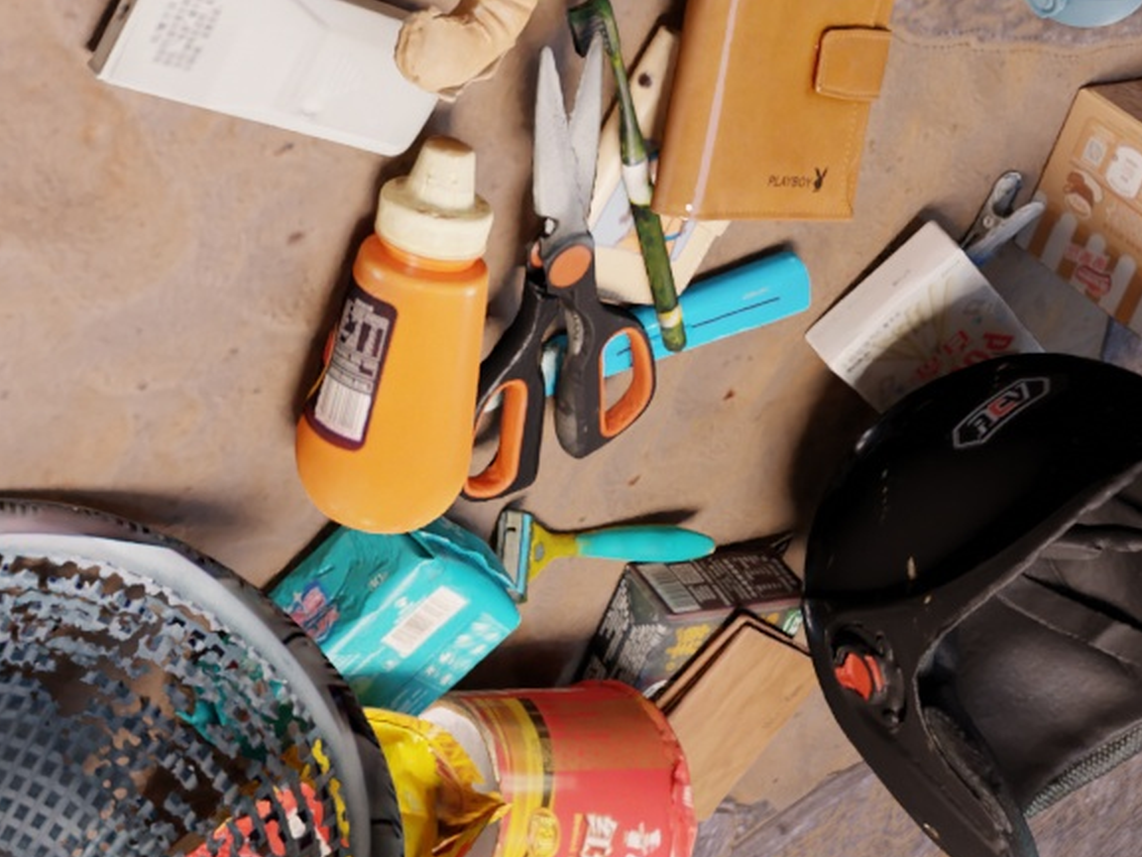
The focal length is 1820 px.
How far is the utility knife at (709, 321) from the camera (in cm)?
78.4
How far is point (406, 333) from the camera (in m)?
0.63
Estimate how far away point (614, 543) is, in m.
0.85
